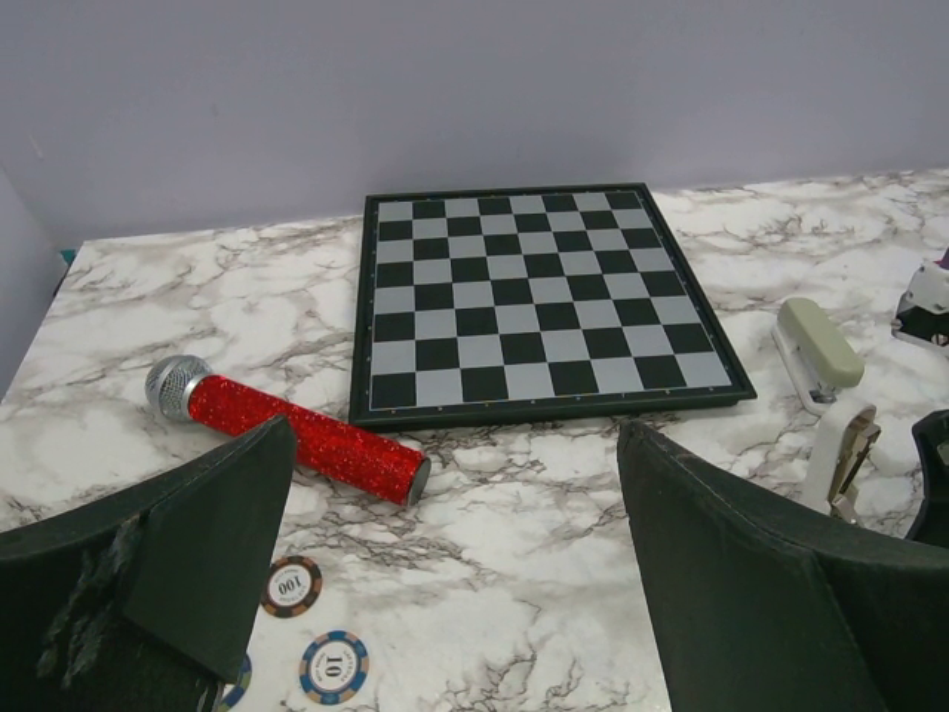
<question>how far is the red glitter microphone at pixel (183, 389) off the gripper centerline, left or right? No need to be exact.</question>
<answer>8 inches to the left</answer>
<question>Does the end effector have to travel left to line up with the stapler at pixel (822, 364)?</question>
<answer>no</answer>
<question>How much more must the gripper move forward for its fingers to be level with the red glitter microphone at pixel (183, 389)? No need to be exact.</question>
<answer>about 7 inches</answer>
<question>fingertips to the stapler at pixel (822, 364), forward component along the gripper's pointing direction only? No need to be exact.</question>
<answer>about 8 inches</answer>
